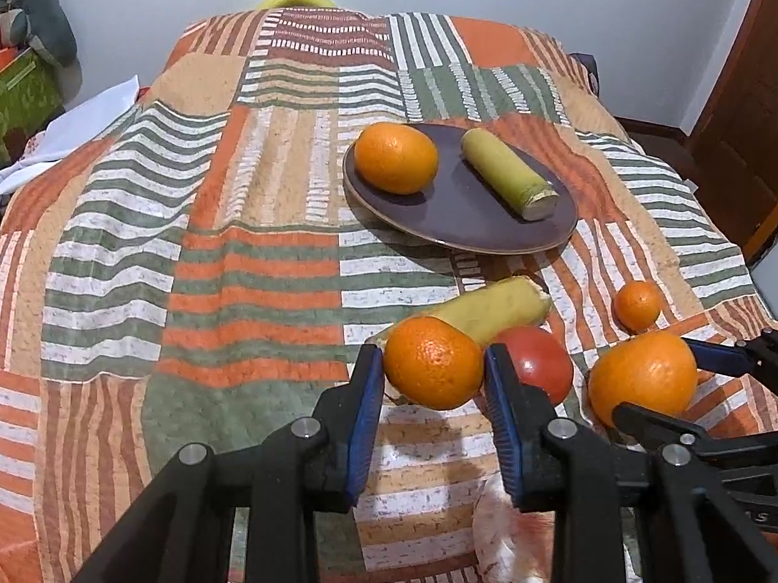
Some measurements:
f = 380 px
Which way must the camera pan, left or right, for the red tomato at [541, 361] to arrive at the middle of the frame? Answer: Right.
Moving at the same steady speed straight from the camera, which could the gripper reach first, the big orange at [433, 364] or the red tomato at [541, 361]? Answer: The big orange.
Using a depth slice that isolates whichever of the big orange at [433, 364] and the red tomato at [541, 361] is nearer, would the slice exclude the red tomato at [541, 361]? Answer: Yes.
